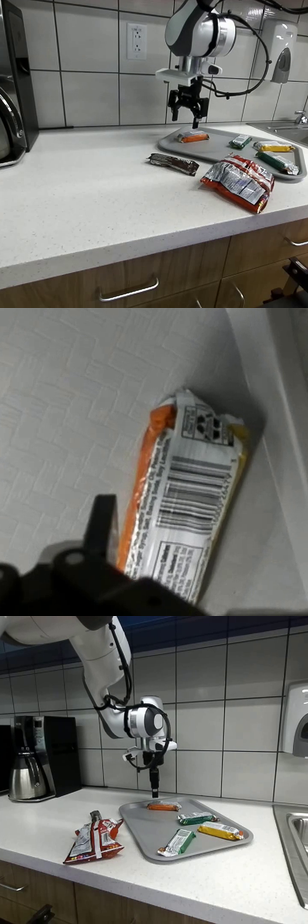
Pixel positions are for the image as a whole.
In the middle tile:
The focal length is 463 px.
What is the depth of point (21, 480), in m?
0.210
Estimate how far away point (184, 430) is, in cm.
18.2
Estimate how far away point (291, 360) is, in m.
0.184
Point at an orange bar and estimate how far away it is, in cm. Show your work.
Position in the image: (189, 489)
Edges: (135, 477), (228, 509)
Span in the image = √((228 − 135)² + (509 − 477)²) = 98 px
Actual span ≈ 4.1 cm
Depth = focal length × actual span ÷ span in the image = 463 × 4.1 ÷ 98 = 19.4 cm
